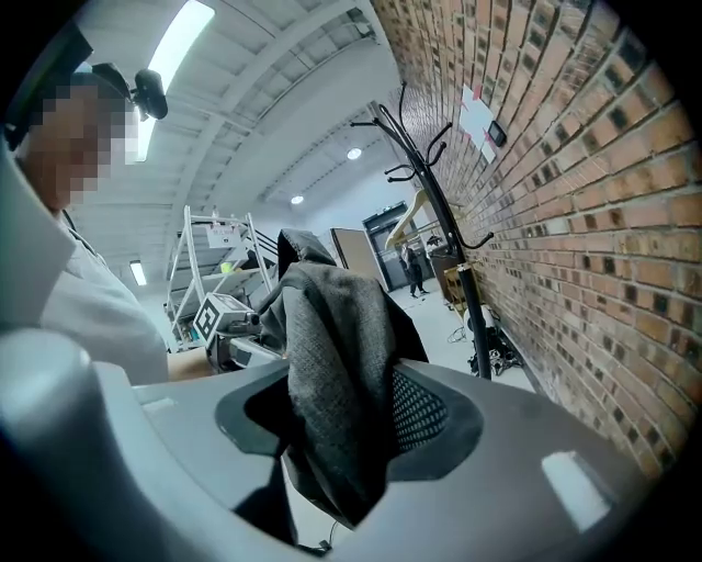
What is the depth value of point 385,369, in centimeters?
8.9cm
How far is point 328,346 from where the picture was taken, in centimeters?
8.7cm
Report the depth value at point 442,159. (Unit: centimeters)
126.9cm
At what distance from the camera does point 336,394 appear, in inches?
3.0in
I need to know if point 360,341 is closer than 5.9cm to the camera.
nope
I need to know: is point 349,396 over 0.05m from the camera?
yep
